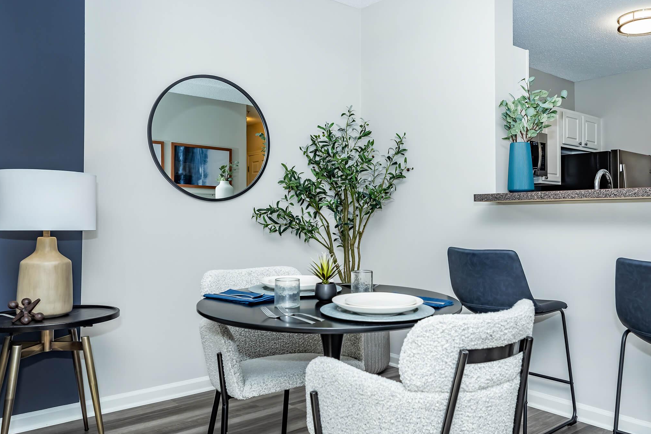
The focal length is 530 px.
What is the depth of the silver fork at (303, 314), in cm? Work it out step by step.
Opposite edges: (277, 308), (322, 321)
Physical span: about 15.6 cm
Apparent span = sqrt((322 - 277)^2 + (321 - 308)^2) = 47 px
Depth = focal length * physical span / apparent span = 530 * 15.6 / 47 = 175.9 cm
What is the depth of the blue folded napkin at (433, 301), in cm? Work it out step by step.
Opposite edges: (419, 298), (453, 303)
Physical span: about 12.3 cm
Apparent span = sqrt((453 - 419)^2 + (303 - 298)^2) = 34 px
Depth = focal length * physical span / apparent span = 530 * 12.3 / 34 = 191.7 cm
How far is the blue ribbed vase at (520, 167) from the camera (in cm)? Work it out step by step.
Opposite edges: (518, 141), (520, 191)
Physical span: about 28.0 cm
Apparent span = sqrt((520 - 518)^2 + (191 - 141)^2) = 50 px
Depth = focal length * physical span / apparent span = 530 * 28.0 / 50 = 296.8 cm
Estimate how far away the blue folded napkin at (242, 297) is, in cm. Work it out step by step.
Opposite edges: (211, 293), (271, 301)
Physical span: about 22.5 cm
Apparent span = sqrt((271 - 211)^2 + (301 - 293)^2) = 61 px
Depth = focal length * physical span / apparent span = 530 * 22.5 / 61 = 195.5 cm
